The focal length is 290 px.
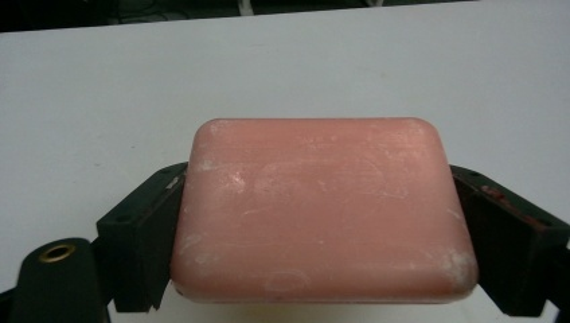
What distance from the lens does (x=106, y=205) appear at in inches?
7.60

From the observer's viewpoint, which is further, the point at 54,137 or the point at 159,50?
the point at 159,50

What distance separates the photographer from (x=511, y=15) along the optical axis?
383 mm

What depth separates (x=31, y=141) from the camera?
8.52 inches

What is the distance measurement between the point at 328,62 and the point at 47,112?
0.823 ft

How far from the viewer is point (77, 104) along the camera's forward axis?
0.788ft

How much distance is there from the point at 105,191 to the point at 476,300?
0.25 metres

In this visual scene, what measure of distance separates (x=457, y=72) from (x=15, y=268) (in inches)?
15.54

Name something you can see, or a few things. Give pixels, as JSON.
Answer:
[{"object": "pink soap", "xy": [323, 207]}]

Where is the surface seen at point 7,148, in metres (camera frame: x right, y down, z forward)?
(-0.203, -0.010, 0.211)

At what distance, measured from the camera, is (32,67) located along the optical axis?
0.26 meters

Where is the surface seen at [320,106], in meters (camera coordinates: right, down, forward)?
(0.031, -0.049, 0.259)

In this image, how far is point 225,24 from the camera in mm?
319

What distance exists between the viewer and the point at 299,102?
26.0 centimetres

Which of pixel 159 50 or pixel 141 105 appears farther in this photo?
pixel 159 50

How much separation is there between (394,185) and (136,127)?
0.22 meters

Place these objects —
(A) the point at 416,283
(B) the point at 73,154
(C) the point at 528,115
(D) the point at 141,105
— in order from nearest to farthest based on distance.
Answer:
(A) the point at 416,283
(B) the point at 73,154
(D) the point at 141,105
(C) the point at 528,115

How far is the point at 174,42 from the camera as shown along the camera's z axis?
296 millimetres
